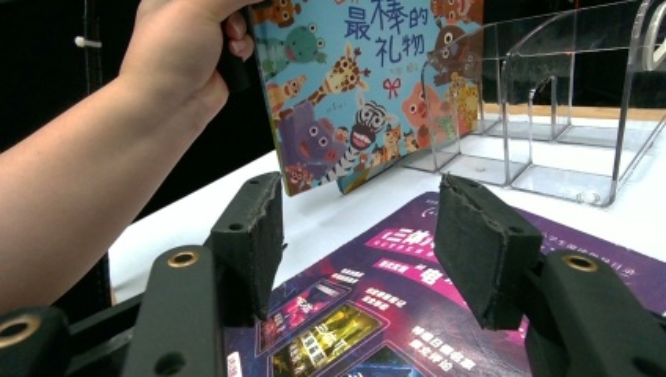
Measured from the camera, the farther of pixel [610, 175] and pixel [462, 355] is pixel [610, 175].
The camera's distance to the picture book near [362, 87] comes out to 34.5 cm.
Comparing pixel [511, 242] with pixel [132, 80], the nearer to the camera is pixel [511, 242].
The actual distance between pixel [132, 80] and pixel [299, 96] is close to 13.4 cm.
